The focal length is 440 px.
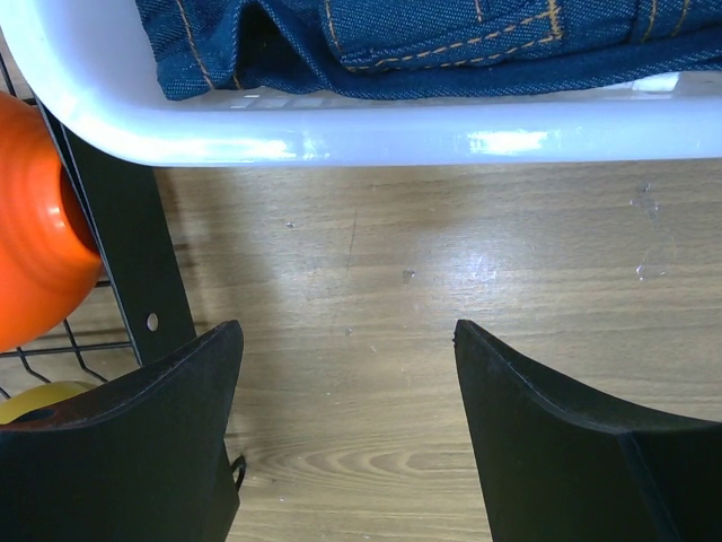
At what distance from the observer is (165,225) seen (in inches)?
8.50

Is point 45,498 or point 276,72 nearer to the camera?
point 45,498

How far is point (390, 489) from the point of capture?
290 mm

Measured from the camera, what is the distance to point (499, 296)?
0.24m

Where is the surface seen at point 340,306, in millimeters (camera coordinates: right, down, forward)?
(-13, 18, 246)

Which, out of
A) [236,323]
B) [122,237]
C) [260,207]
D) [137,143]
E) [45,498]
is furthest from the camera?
[260,207]

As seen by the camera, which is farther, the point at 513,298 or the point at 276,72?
the point at 513,298

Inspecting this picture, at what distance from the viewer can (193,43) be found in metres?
0.14

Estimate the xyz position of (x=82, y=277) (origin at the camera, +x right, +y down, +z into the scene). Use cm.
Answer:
(-11.5, 0.2, 18.0)

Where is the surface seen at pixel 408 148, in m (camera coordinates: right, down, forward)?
(0.011, -0.032, 0.112)

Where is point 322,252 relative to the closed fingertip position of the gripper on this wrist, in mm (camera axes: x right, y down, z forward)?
(-16, -31, 87)

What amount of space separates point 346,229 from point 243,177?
59 millimetres

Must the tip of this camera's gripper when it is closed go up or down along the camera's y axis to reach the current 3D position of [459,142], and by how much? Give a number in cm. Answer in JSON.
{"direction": "up", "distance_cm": 5.2}

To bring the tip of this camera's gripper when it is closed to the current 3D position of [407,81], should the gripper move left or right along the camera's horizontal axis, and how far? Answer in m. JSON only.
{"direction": "right", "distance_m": 0.018}

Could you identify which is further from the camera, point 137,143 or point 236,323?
point 236,323

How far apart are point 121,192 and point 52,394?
3.67 inches

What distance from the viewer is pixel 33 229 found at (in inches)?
6.05

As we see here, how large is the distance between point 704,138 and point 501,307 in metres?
0.14

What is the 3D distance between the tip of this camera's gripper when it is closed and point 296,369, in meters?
0.13

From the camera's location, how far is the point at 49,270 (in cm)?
16.2

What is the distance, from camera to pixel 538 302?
0.23m

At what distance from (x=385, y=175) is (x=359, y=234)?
0.108 ft

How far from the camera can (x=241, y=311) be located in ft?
0.83

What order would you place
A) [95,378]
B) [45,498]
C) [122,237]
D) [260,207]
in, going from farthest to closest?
[95,378]
[260,207]
[122,237]
[45,498]

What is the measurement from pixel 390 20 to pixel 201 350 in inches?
3.89

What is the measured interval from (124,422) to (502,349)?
0.281 ft

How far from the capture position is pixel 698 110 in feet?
0.34
